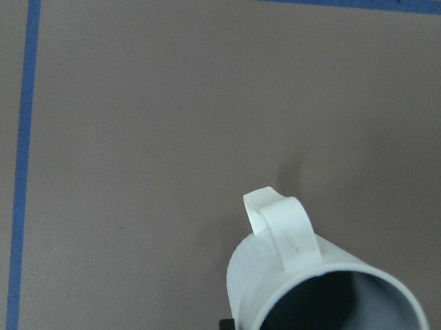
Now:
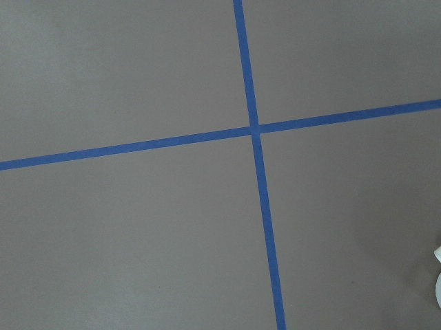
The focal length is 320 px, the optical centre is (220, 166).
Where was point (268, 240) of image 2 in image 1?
[22, 143]
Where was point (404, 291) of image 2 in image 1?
[191, 256]
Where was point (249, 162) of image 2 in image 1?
[19, 24]
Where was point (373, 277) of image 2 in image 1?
[153, 227]
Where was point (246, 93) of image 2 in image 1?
out of view
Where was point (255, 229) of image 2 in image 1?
[9, 123]
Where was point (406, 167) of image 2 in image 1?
[233, 79]
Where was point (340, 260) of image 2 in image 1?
[112, 193]
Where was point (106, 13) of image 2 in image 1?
out of view
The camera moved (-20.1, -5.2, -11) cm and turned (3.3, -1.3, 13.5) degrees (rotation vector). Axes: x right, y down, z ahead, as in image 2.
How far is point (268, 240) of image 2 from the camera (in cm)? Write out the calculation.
Match in image 1: (22, 143)
Lens distortion: small
Without the rotation = (22, 143) rotated by (-3.3, 1.3, -13.5) degrees = (34, 207)
Parallax in x = 34 - 268 = -234 px
Pixels from centre = 34 - 220 = -186 px
Depth = (focal length * move right - pixels from centre * move ahead) / parallax = (320 * (-20.1) - (-186) * (-11)) / (-234) = (-6432 - 2046) / (-234) = -8478 / (-234) = 36.2 cm
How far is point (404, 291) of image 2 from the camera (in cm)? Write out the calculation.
Match in image 1: (191, 256)
Lens distortion: small
Without the rotation = (191, 256) rotated by (-3.3, 1.3, -13.5) degrees = (222, 280)
Parallax in x = 222 - 404 = -182 px
Pixels from centre = 222 - 220 = 2 px
Depth = (focal length * move right - pixels from centre * move ahead) / parallax = (320 * (-20.1) - 2 * (-11)) / (-182) = (-6432 - (-22)) / (-182) = -6410 / (-182) = 35.2 cm
